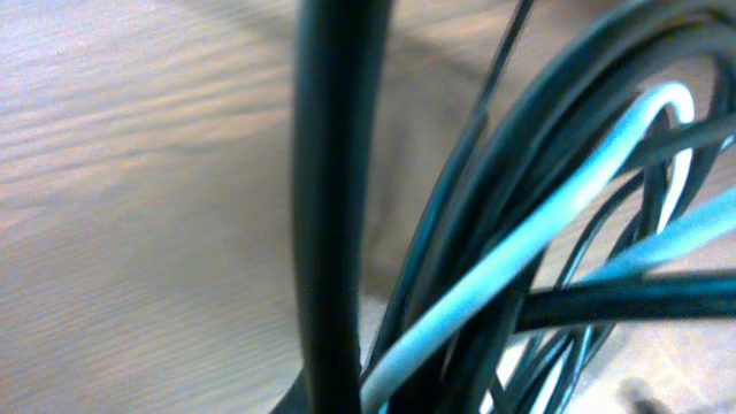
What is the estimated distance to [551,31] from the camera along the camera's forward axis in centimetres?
24.2

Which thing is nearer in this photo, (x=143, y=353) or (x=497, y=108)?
(x=143, y=353)

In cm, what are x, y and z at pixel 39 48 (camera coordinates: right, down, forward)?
(-21.4, -10.3, 23.9)

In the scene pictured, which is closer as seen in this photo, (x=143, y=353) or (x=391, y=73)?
(x=143, y=353)

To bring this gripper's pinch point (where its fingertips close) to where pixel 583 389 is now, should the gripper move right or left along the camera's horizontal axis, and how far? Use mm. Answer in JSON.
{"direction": "right", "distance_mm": 112}

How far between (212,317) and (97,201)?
0.10 m

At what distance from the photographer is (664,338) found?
199 mm

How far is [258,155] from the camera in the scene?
223 mm

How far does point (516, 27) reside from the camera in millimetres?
242

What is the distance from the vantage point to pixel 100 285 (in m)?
0.21

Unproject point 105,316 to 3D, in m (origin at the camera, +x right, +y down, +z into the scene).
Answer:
(-0.145, 0.060, 0.202)

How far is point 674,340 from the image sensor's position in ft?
0.65

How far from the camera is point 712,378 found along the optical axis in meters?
0.20

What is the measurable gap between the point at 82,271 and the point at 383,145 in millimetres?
185

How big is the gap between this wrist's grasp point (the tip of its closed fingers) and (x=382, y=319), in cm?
11.0

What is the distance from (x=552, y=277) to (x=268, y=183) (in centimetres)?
17.0

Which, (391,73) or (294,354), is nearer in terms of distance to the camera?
(294,354)

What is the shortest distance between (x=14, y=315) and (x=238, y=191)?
0.449ft

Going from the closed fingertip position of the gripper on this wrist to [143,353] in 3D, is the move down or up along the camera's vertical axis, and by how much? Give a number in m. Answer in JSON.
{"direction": "down", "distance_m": 0.044}

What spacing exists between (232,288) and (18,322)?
0.12 m

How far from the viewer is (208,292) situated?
20.5 centimetres

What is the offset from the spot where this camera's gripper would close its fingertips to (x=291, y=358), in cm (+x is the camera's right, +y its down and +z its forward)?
(-4.1, 4.6, 10.2)

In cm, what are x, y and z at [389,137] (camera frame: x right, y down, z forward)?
(1.1, -4.2, 22.5)

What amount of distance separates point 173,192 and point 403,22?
179 mm

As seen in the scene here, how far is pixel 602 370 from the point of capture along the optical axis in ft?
0.64
